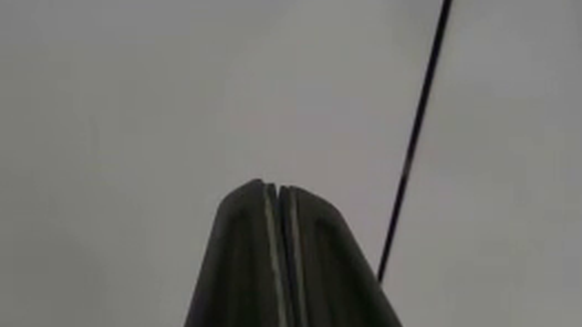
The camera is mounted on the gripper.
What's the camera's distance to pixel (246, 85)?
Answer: The depth is 429 millimetres.
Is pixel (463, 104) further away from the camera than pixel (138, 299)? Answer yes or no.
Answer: No
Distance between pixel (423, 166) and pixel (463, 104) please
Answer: I get 54 millimetres.
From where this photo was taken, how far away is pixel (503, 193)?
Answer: About 470 millimetres.
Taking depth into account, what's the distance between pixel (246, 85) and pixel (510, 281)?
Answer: roughly 248 millimetres
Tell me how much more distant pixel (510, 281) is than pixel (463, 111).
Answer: 105 millimetres more distance.
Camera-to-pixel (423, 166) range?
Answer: About 462 millimetres.
